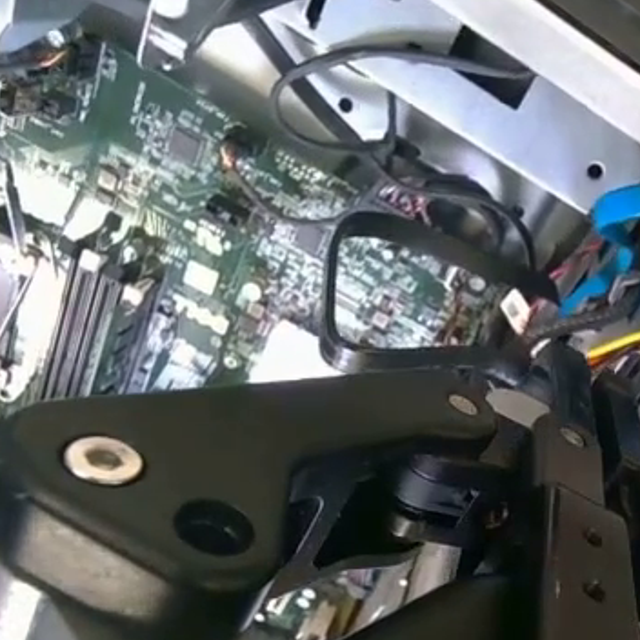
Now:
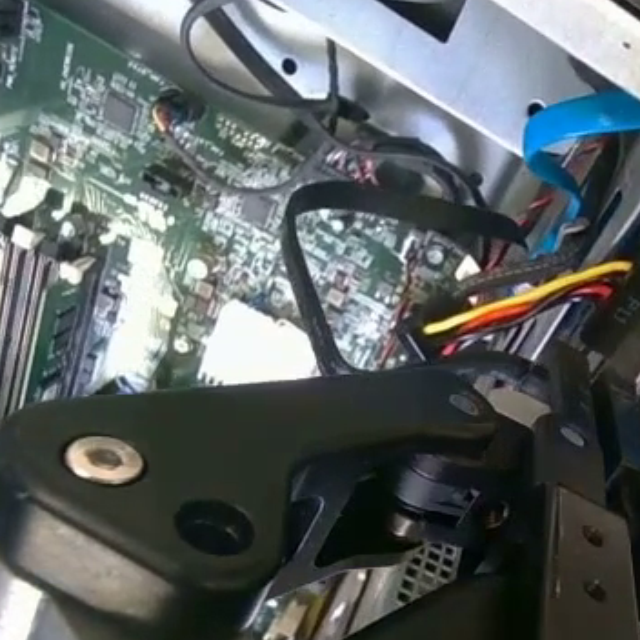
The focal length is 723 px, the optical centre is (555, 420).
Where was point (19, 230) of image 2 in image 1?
[86, 254]
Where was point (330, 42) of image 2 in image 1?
[392, 93]
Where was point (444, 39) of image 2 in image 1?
[515, 106]
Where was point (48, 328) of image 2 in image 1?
[109, 345]
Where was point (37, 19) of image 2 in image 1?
[112, 59]
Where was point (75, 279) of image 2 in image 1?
[136, 300]
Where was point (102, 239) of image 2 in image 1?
[160, 261]
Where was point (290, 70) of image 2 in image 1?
[346, 108]
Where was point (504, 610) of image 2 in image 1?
on the gripper
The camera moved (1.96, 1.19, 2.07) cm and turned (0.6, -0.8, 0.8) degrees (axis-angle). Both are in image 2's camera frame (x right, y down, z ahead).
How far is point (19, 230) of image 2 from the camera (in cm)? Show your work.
Same point in image 1: (86, 254)
Lens distortion: too large to triangulate
Estimated depth ≈ 29.0 cm
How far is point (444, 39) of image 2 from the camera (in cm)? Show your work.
Same point in image 1: (515, 106)
Lens distortion: small
With the camera's turn undone = (515, 106) rotated by (-0.6, 0.8, -0.8) degrees = (521, 116)
Parallax in x = 521 - 444 = 77 px
Pixels from centre = 521 - 555 = -34 px
Depth = (focal length · move right - pixels from centre · move ahead) / parallax = (723 · 1.96 - (-34) · 2.07) / 77 = (1417.08 - (-70.38)) / 77 = 1487.46 / 77 = 19.3 cm
